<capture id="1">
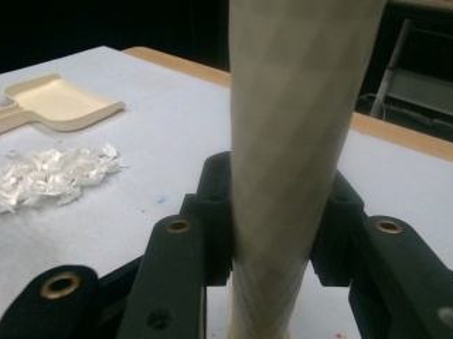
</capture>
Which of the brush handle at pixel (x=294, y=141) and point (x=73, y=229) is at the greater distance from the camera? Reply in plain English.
Point (x=73, y=229), I'd say.

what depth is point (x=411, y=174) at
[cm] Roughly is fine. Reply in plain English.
That's 36 centimetres.

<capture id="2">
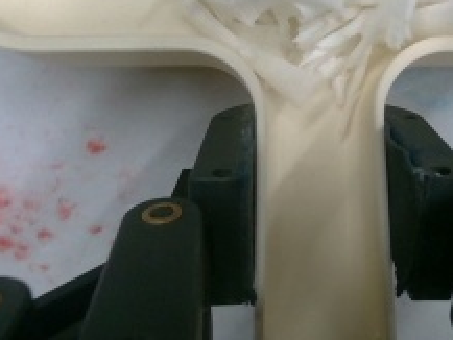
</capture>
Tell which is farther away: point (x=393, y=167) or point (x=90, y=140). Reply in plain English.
Looks like point (x=90, y=140).

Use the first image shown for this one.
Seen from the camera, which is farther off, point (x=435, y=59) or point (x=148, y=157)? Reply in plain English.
The more distant is point (x=435, y=59).

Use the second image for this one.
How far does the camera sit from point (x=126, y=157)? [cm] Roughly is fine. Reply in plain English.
12 centimetres from the camera.

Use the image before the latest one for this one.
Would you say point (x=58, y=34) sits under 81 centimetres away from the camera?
no

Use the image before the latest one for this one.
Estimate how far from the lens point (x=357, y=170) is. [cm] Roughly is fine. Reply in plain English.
37 centimetres from the camera.

